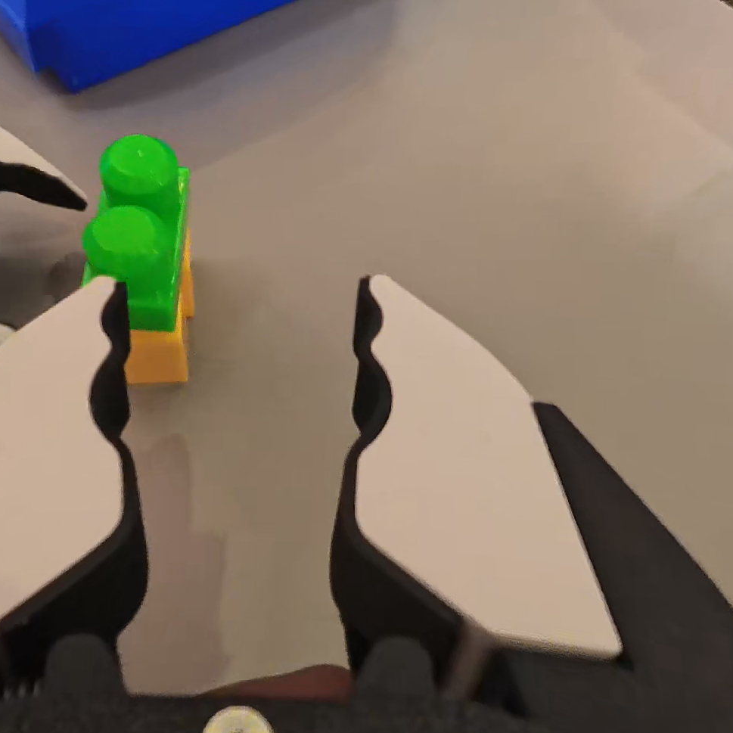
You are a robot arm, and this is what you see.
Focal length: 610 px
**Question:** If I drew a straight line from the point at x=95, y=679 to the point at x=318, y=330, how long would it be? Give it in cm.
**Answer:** I'd say 22.4 cm.

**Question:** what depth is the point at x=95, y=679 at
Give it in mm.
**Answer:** Roughly 55 mm from the viewpoint.

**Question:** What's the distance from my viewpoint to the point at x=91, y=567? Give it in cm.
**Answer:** About 6.4 cm from the camera.

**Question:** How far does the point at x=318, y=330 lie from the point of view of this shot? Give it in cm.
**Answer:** Approximately 27.4 cm.

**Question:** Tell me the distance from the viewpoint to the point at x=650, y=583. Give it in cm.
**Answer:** The point at x=650, y=583 sits about 7.5 cm away.

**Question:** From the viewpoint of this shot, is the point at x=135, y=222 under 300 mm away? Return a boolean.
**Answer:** true

